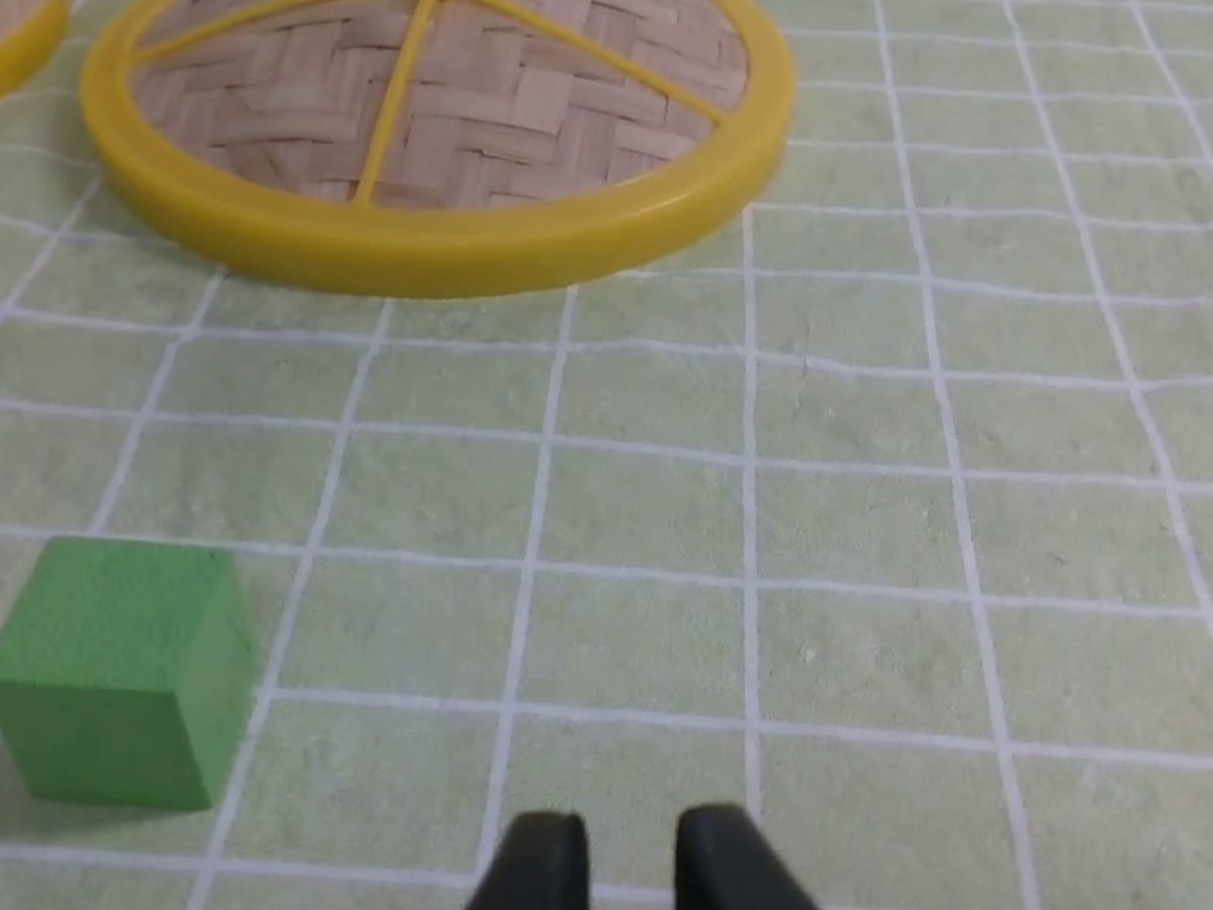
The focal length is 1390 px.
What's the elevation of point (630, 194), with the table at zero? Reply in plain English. Its height is 1.6 centimetres.
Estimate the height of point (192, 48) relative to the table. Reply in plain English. It's 2.2 centimetres up.
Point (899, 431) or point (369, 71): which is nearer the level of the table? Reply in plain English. It's point (899, 431).
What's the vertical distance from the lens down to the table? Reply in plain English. It's 21.7 centimetres up.
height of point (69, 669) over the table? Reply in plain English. Its height is 3.5 centimetres.
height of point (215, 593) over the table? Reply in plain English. It's 3.3 centimetres up.
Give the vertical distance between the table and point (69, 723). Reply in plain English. It's 2.4 centimetres up.
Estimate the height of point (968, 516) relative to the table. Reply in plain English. It's 0.0 centimetres up.
